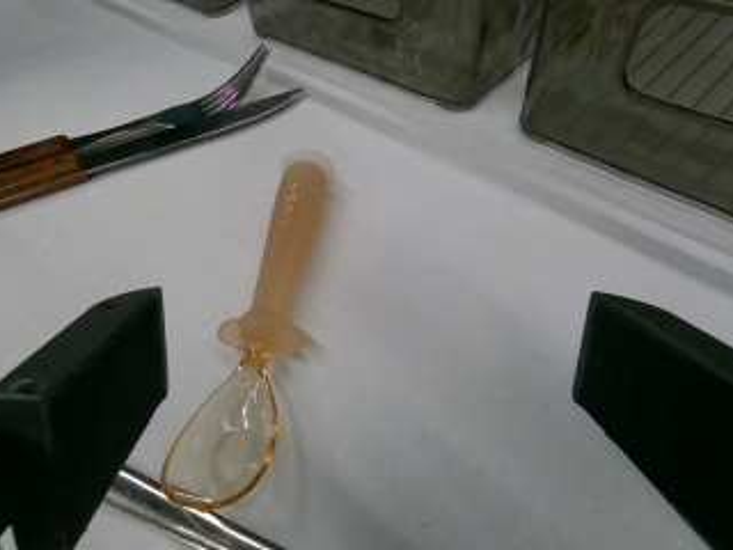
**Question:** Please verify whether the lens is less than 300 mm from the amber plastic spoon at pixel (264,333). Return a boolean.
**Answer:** true

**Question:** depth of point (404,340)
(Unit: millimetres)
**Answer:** 155 mm

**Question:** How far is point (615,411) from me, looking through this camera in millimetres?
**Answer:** 84 mm

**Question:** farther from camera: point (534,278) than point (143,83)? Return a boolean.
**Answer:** false

